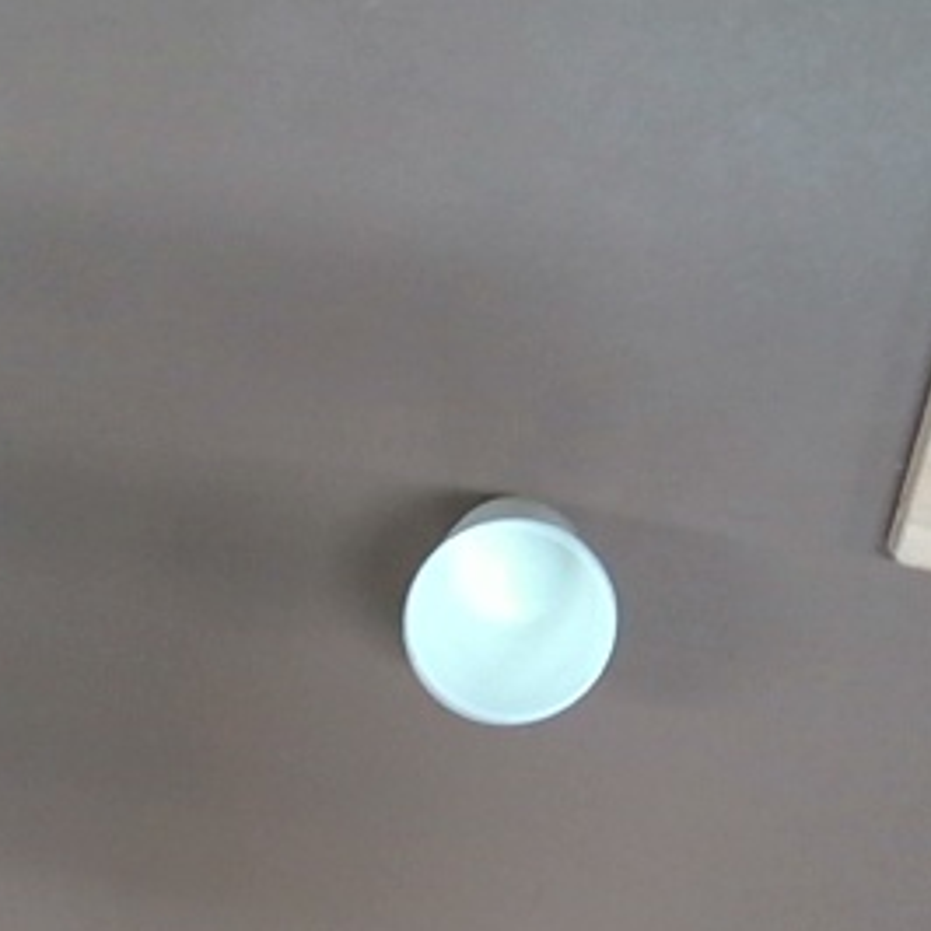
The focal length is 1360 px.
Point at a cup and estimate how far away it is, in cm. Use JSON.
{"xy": [512, 603], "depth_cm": 50.6}
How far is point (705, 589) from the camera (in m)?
0.562
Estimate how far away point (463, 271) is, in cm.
52.9
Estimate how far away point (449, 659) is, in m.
0.504
